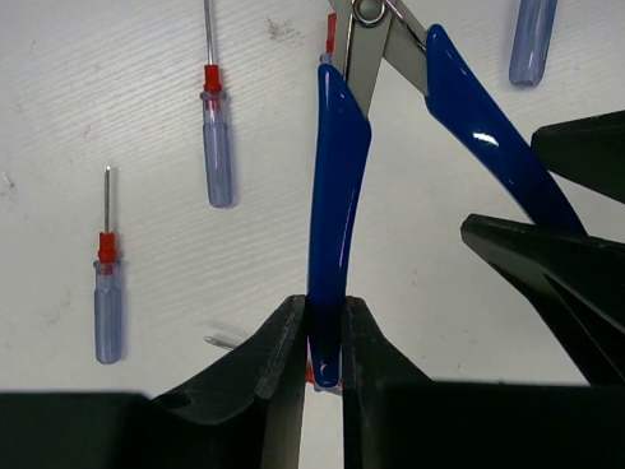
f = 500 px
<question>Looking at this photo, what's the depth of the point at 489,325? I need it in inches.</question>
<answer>13.0 inches</answer>
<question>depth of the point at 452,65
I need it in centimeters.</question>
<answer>12.0 centimeters</answer>
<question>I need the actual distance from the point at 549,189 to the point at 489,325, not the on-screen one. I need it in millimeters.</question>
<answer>220 millimeters</answer>
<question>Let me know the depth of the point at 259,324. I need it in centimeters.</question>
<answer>33.2 centimeters</answer>
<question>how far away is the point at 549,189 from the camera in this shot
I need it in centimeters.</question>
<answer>12.9 centimeters</answer>
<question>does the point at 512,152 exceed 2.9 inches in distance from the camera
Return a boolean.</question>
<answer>true</answer>
